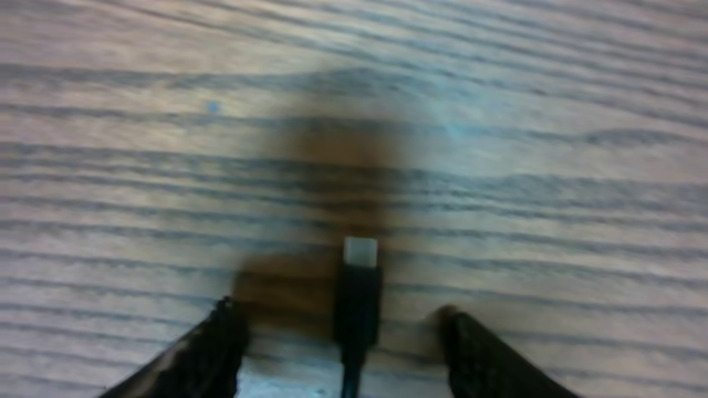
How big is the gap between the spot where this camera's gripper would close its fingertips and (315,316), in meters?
0.010

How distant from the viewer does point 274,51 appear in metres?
0.094

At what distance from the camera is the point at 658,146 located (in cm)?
9.4

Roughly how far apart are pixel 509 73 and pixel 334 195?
5.6 centimetres

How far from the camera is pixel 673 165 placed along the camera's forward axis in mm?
94

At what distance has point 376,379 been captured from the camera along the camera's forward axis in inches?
3.94

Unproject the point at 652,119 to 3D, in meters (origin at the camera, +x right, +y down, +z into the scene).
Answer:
(0.079, -0.020, 0.094)

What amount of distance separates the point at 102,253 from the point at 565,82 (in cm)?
13.3

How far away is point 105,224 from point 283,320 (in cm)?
5.6

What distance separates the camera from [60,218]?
98mm

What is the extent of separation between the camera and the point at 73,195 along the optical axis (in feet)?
0.321

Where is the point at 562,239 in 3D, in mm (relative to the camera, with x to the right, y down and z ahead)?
(57, 11, 96)

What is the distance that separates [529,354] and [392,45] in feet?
0.301

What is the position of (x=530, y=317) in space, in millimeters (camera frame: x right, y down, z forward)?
(49, 33, 98)

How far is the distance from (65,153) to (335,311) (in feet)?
0.277

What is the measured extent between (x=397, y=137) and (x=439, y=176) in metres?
0.015

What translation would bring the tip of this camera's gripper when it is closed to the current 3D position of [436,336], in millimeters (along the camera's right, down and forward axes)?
(24, 4, 4)

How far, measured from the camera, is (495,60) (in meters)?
0.093

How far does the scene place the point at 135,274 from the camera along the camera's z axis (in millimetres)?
99

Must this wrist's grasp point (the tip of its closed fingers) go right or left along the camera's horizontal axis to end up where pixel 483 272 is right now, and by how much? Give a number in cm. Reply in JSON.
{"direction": "right", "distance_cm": 3.6}

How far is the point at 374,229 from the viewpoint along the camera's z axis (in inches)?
3.82
